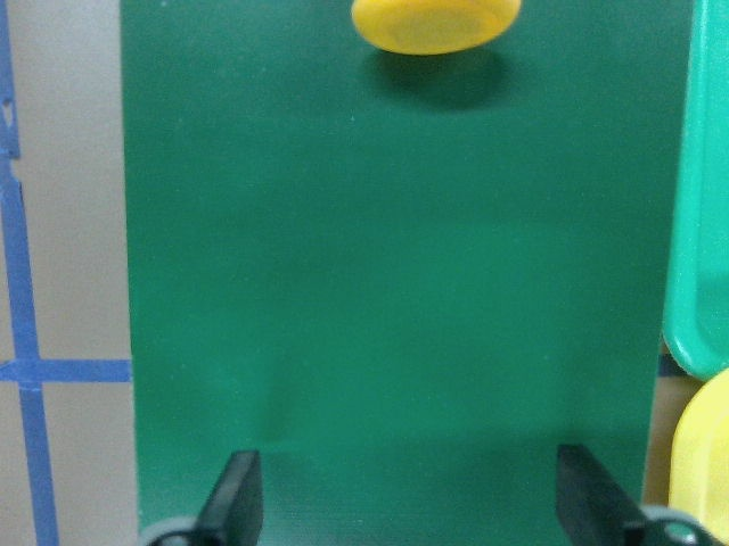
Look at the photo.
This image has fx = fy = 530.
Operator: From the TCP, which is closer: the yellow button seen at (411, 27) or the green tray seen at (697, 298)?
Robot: the yellow button
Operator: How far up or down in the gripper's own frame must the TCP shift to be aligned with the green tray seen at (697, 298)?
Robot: up by 1.7 inches
